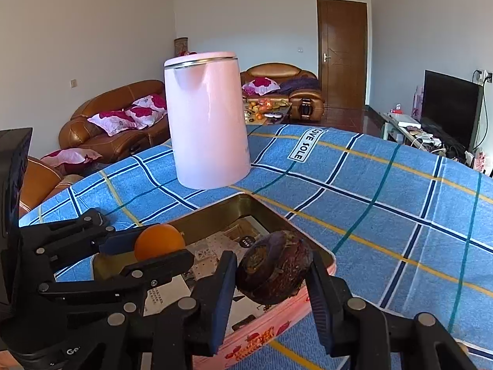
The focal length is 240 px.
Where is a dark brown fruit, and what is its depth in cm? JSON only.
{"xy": [274, 272], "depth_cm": 9.6}
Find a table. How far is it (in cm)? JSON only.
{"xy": [423, 223], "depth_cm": 27.7}
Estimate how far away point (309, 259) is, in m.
0.101
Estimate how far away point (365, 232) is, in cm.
28.1
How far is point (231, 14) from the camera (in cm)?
329.3
